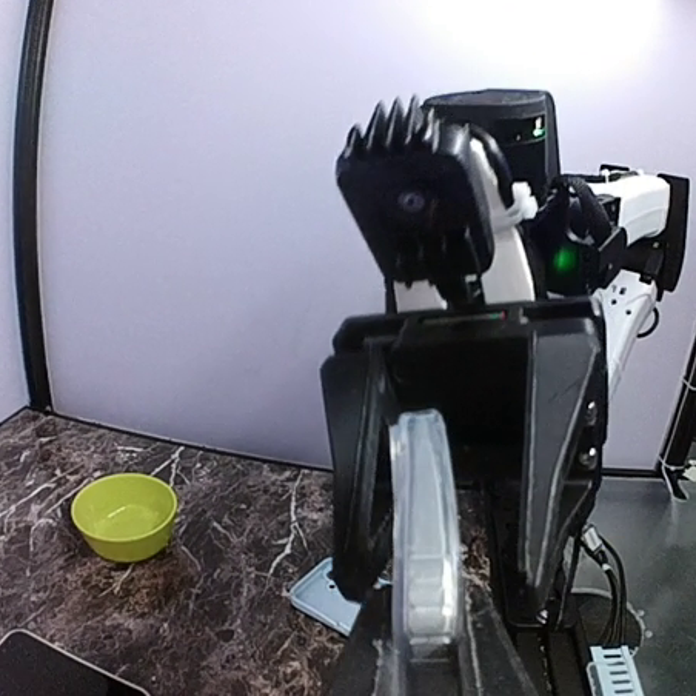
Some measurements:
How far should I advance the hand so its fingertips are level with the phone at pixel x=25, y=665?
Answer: 8.4 cm in the pointing direction.
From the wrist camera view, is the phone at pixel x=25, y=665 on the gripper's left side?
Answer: Yes
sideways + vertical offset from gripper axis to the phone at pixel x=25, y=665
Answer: Go 31.6 cm to the left and 27.5 cm down.
